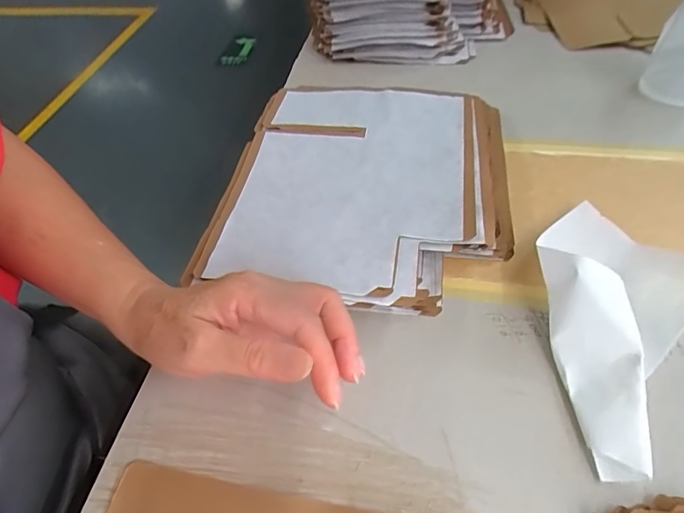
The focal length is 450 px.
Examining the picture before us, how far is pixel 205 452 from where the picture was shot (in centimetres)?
26.5

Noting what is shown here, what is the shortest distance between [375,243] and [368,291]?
4.2cm

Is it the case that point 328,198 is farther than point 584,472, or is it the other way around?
point 328,198

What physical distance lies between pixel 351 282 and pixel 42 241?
20.3cm

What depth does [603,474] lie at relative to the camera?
0.794 feet

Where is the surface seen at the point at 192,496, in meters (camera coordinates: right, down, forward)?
(-0.083, 0.132, 0.247)

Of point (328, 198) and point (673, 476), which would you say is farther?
point (328, 198)

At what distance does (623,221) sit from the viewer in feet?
1.148

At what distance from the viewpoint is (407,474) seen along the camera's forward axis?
0.252m

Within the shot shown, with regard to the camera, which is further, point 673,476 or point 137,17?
point 137,17

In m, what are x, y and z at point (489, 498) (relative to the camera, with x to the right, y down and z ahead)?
(0.079, 0.130, 0.241)

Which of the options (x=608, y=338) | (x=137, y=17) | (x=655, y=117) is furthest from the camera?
(x=137, y=17)

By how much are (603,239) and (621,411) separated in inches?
5.41

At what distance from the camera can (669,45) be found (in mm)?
433

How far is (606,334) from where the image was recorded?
0.889ft

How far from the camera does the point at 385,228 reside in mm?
330

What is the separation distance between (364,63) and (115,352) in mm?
404

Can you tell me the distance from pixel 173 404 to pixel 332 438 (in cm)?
10.5

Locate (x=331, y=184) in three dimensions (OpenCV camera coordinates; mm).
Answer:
(-8, -58, 359)

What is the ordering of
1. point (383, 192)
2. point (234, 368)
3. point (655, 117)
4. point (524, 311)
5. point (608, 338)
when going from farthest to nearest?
point (655, 117) → point (383, 192) → point (524, 311) → point (608, 338) → point (234, 368)

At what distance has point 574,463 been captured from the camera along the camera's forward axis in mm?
250

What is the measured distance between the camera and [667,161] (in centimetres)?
38.8

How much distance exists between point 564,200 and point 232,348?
0.955ft
